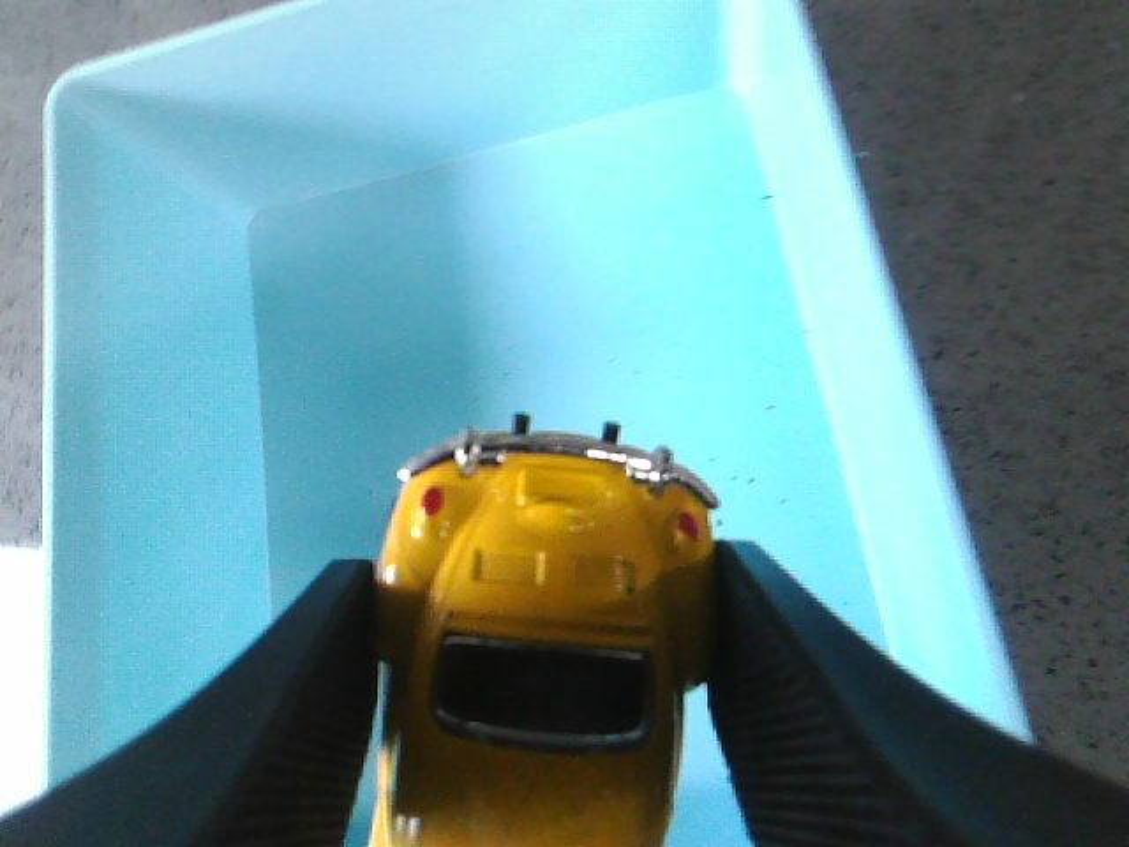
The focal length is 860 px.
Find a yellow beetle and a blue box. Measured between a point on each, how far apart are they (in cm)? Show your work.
Yellow beetle: pixel (547, 565), depth ≈ 9.5 cm
Blue box: pixel (355, 230), depth ≈ 37.3 cm
Offset in the image plane ≈ 12.3 cm
Depth offset = 37.3 - 9.5 = 27.8 cm
Total distance = √(offset in the image plane² + depth offset²) = √(12.3² + 27.8²) = 30.4 cm
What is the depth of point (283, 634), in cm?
9.0
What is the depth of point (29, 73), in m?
0.443
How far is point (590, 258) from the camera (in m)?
0.345
